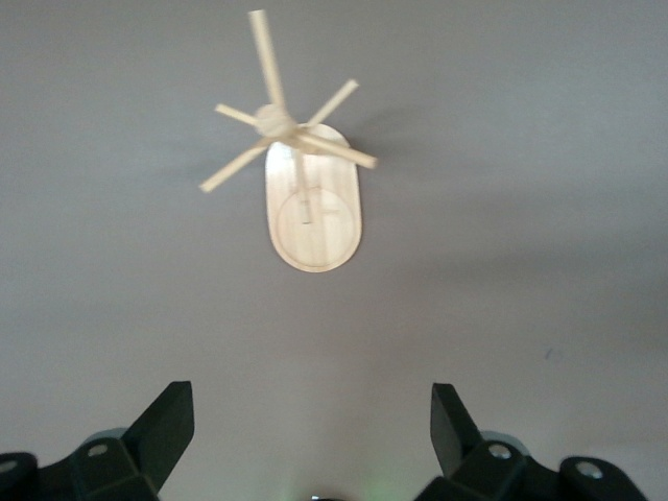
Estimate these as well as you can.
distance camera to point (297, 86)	582 millimeters
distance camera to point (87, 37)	577 millimeters
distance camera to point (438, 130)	587 millimeters
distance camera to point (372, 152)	596 millimeters
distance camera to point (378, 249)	624 millimeters
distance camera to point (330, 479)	707 millimeters
